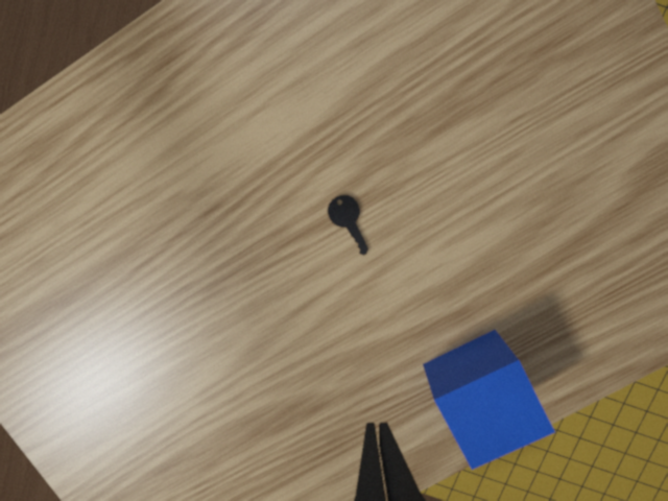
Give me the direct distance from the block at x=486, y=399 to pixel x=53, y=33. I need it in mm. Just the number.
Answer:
1252
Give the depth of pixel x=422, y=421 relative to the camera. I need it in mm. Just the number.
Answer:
440
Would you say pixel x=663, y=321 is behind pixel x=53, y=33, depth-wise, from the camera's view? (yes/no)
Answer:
No
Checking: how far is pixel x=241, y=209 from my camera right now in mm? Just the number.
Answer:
410
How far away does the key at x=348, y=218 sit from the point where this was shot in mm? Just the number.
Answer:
405
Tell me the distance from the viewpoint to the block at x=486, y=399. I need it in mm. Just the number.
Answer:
369
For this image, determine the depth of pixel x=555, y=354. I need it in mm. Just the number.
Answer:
425
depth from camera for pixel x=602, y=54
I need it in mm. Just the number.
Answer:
379
